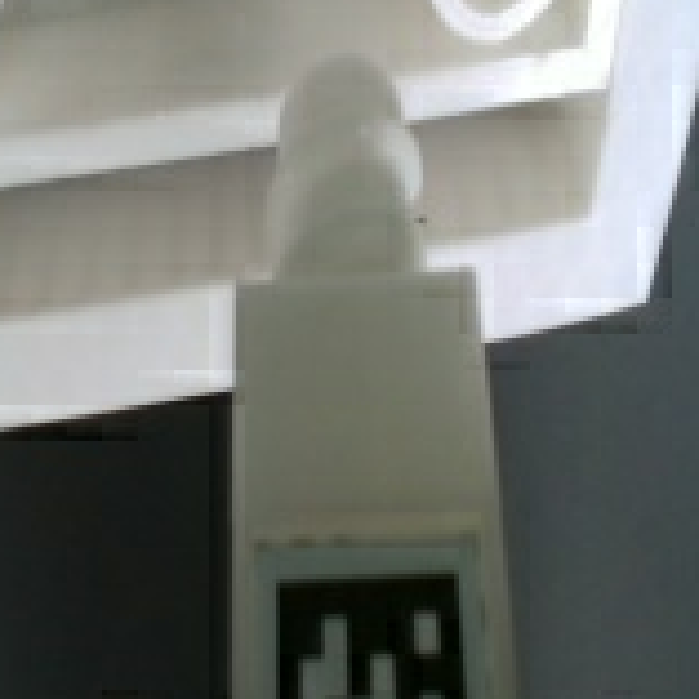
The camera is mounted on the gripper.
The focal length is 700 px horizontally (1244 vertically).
Give me the range from the camera to the leg at [362, 532]. Answer in cm.
Answer: around 7.8 cm
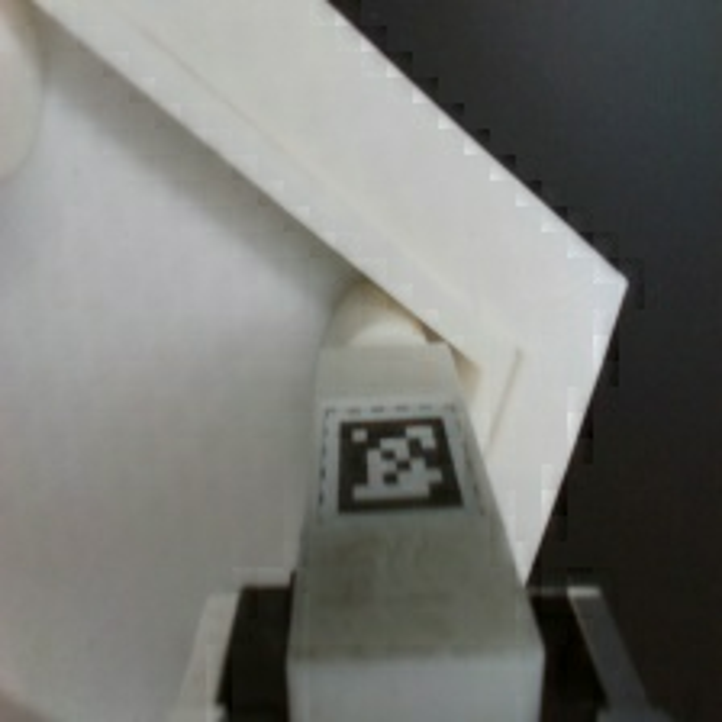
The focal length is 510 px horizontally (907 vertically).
Give me the range from the camera to the round socket at [394, 323]. Answer in cm.
Answer: around 12.6 cm
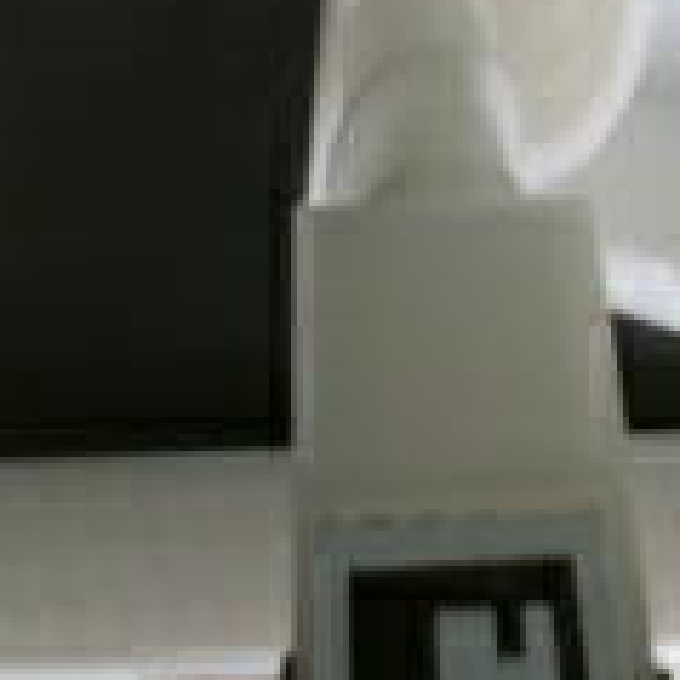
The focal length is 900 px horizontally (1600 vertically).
Give me the range from the camera to point [654, 420]. Answer in cm.
Answer: around 18.9 cm
